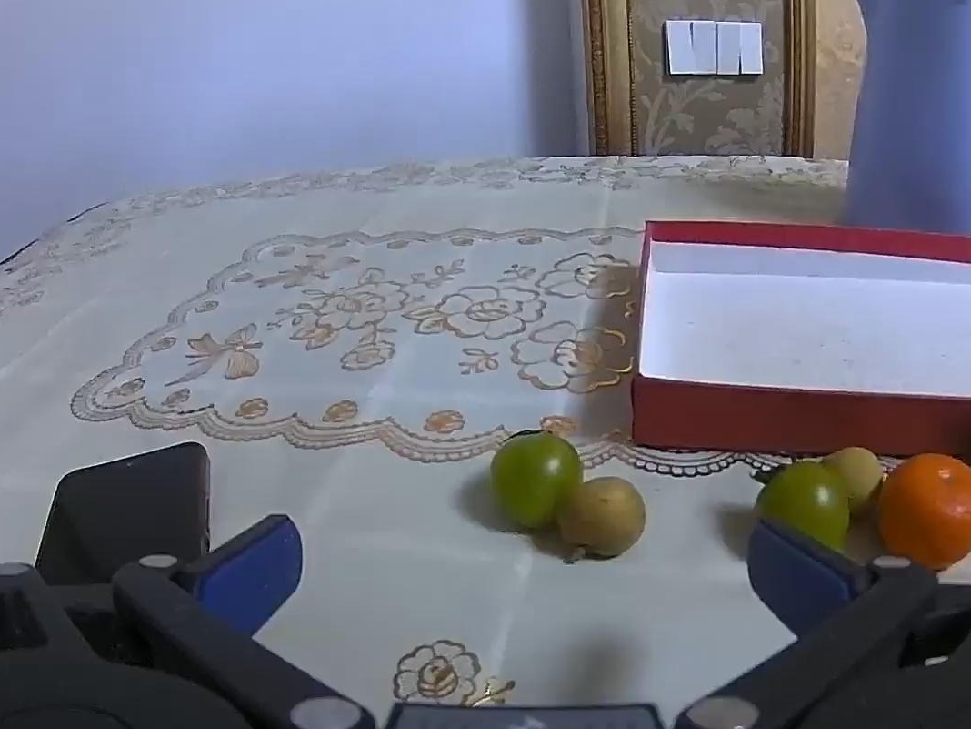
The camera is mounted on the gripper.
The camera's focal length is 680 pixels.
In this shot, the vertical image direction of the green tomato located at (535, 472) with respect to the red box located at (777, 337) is down.
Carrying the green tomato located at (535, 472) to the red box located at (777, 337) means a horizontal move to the right in the frame.
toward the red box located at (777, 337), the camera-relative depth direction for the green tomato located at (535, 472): farther
